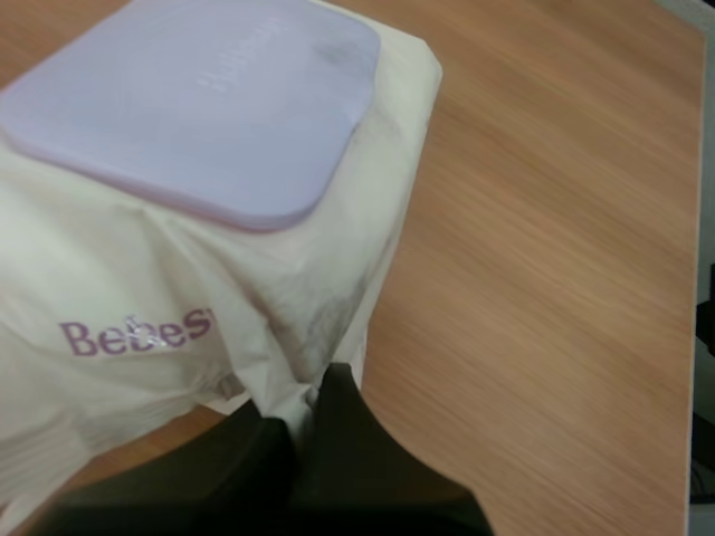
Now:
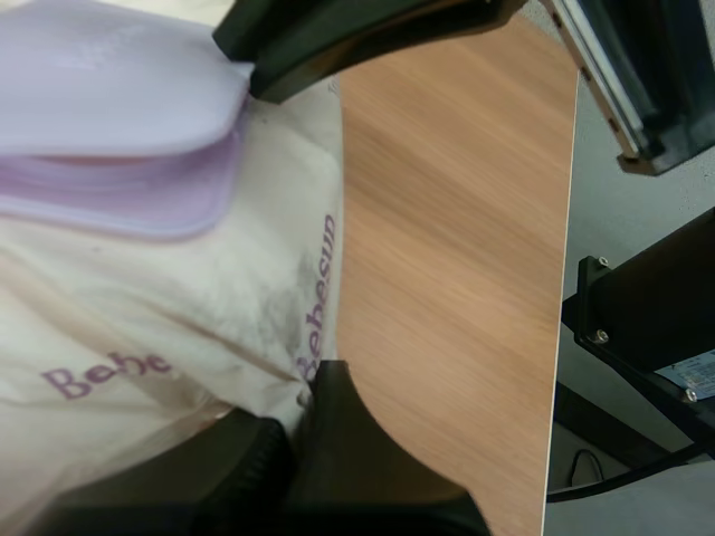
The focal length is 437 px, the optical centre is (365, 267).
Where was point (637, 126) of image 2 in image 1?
out of view
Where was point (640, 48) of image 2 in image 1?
out of view
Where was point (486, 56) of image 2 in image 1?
[602, 45]
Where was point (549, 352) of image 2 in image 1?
[684, 363]
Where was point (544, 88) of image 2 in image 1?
[668, 76]
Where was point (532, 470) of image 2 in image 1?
[672, 488]
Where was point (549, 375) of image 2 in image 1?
[685, 390]
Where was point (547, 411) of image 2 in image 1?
[685, 427]
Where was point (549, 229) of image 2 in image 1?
[678, 231]
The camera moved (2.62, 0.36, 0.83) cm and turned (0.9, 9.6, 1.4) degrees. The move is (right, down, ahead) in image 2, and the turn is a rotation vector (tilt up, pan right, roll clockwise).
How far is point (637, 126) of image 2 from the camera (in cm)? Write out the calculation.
In image 1: out of view, so can't triangulate
Estimated depth ≈ 10.6 cm
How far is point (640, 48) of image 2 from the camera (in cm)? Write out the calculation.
In image 1: out of view, so can't triangulate
Estimated depth ≈ 9.6 cm
